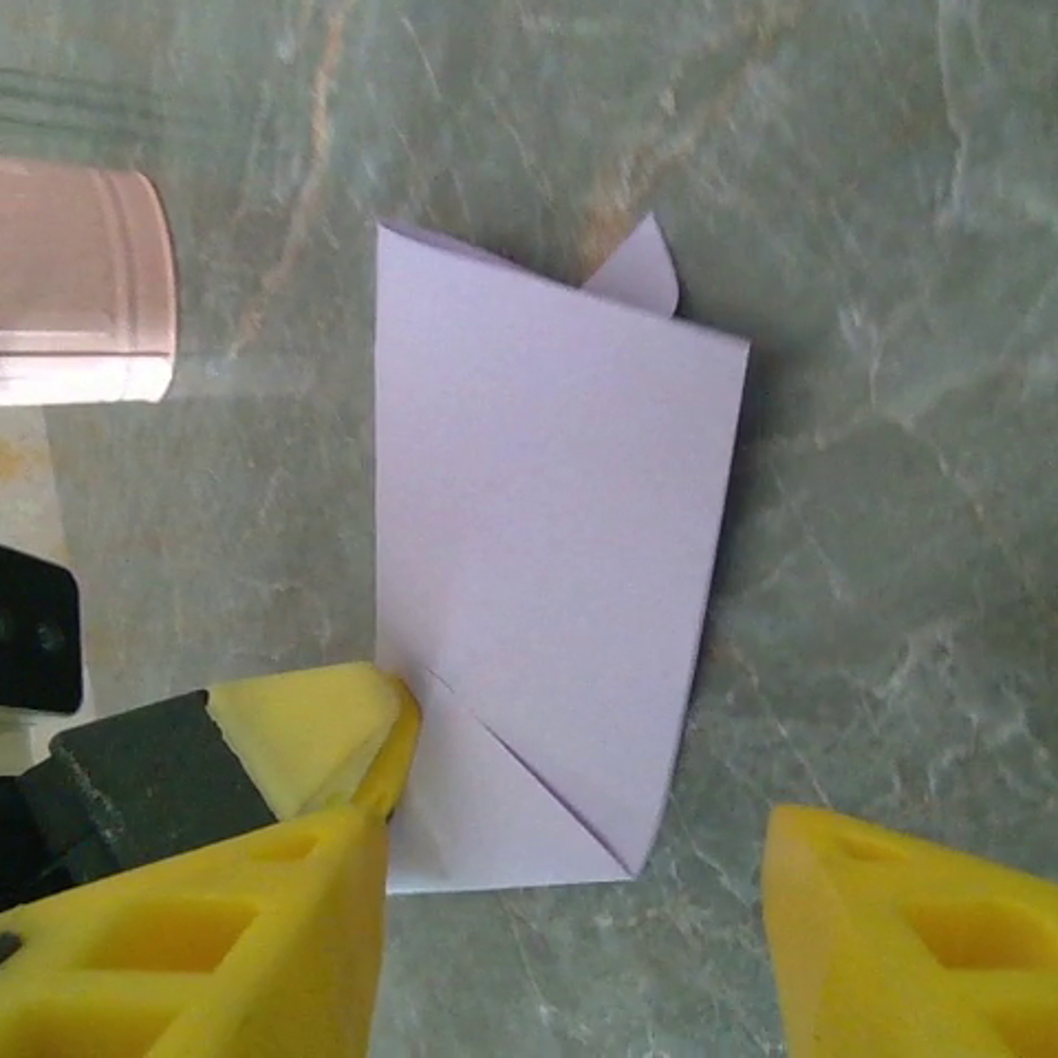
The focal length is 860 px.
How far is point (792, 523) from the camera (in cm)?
12.4
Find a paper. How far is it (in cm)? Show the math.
Pixel: (558, 419)
Edges: (560, 286), (565, 883)
Size in pixels = sqrt((565 - 560)^2 + (883 - 286)^2) = 597 px
True size ≈ 11.5 cm
Distance = focal length * true size / size in pixels = 860 * 11.5 / 597 = 16.6 cm
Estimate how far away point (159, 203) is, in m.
0.321
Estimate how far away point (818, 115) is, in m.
0.113
